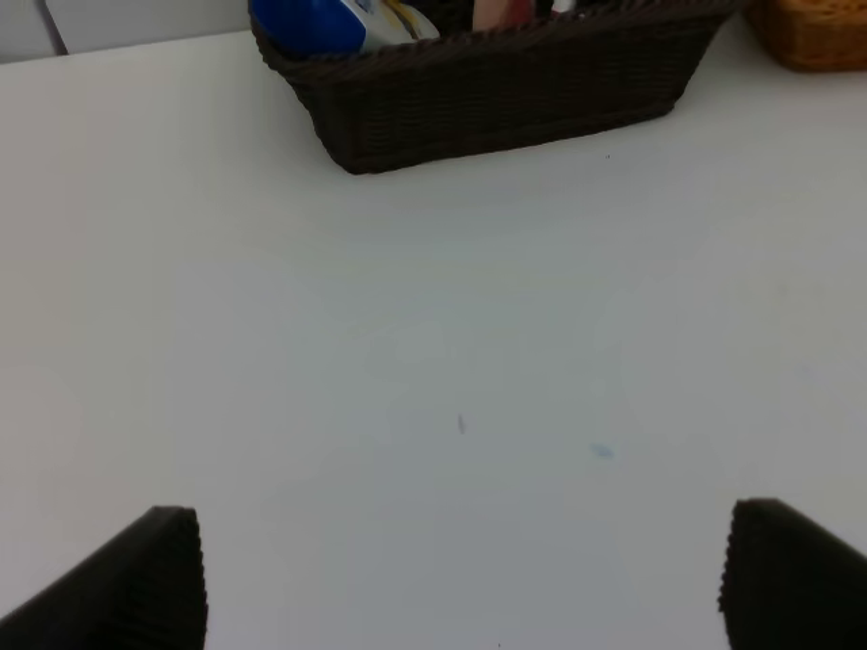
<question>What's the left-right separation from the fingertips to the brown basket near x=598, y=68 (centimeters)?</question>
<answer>right 9.3 cm</answer>
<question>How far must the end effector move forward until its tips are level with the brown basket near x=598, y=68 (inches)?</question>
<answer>about 16.4 in</answer>
